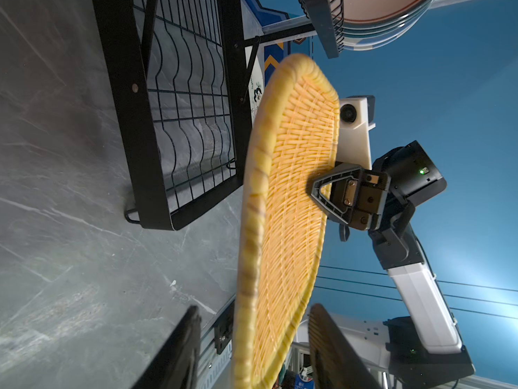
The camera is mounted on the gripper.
- Report the distance the yellow woven plate at (298, 137) lies ahead of the fingertips along the gripper's heading.
- approximately 12.4 cm
- Report the distance the black dish rack at (170, 25) lies ahead of the fingertips along the gripper's heading.
- approximately 37.5 cm
- need to line the fingers up with the black dish rack at (170, 25), which way, left or right?
- left
